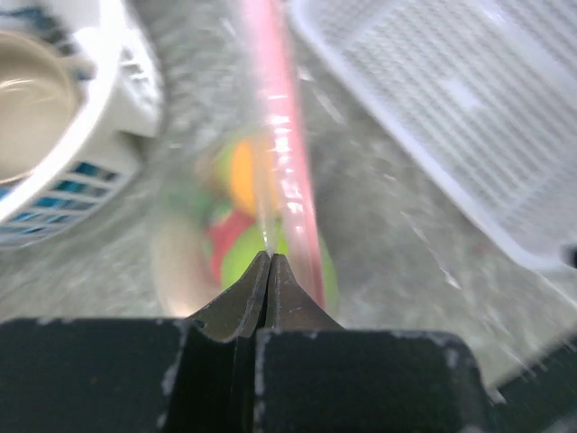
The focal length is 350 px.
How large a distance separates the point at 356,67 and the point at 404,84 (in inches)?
2.39

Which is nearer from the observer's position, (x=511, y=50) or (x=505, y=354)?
(x=505, y=354)

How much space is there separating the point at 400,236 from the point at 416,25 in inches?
10.20

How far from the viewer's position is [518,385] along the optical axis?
0.381 meters

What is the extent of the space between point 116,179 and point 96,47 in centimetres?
16.7

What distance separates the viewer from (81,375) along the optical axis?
30mm

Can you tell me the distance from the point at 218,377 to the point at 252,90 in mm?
420

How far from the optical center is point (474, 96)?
415mm

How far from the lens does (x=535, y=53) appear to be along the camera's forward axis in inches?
16.43

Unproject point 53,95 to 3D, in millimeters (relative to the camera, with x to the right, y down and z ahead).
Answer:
(-240, -127, 359)

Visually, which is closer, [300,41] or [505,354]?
[505,354]

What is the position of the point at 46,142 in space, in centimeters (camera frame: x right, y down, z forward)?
(-24.2, -7.7, 35.1)

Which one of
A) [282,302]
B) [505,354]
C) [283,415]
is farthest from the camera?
[505,354]

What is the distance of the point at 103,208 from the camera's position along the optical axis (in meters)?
0.420

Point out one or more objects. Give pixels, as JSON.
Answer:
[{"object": "pink strip", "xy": [287, 162]}]

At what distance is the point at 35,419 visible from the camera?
2.8 centimetres

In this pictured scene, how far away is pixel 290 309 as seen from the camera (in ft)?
0.285

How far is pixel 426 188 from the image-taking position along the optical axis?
1.336 ft
